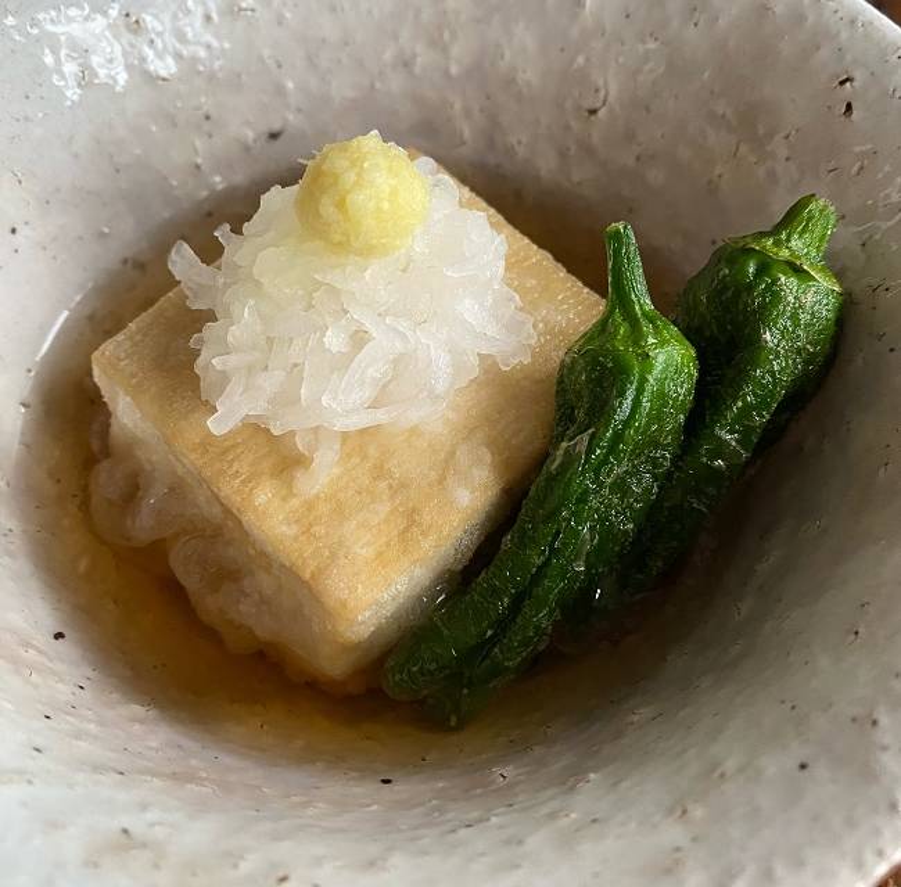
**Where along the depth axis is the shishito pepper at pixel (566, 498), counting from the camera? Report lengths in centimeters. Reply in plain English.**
Relative to the camera, the shishito pepper at pixel (566, 498) sits at a depth of 18.9 centimeters.

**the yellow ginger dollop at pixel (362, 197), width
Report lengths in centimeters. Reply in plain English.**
The real width of the yellow ginger dollop at pixel (362, 197) is roughly 1.6 centimeters.

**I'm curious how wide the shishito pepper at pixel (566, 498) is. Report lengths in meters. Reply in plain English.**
Width-wise, the shishito pepper at pixel (566, 498) comes in at 0.014 meters.

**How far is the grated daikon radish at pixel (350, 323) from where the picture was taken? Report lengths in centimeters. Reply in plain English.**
The grated daikon radish at pixel (350, 323) has a depth from the camera of 19.0 centimeters.

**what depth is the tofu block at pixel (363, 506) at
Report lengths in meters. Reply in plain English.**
The camera sees the tofu block at pixel (363, 506) at a depth of 0.192 meters.

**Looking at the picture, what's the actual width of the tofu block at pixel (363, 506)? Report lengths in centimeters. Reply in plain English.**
A gripper closing on the tofu block at pixel (363, 506) needs an opening of about 5.6 centimeters.

